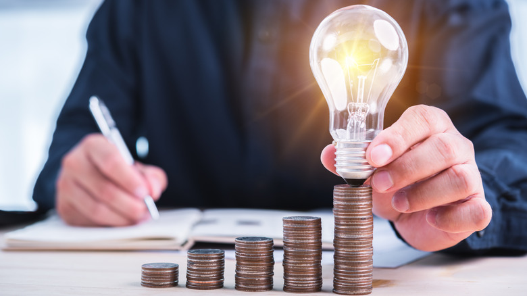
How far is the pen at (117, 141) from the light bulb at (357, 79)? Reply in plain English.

Somewhere around 29.9 centimetres.

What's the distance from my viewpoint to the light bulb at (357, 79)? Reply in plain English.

About 47.2 centimetres from the camera.

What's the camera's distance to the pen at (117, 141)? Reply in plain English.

70.4 centimetres, roughly.

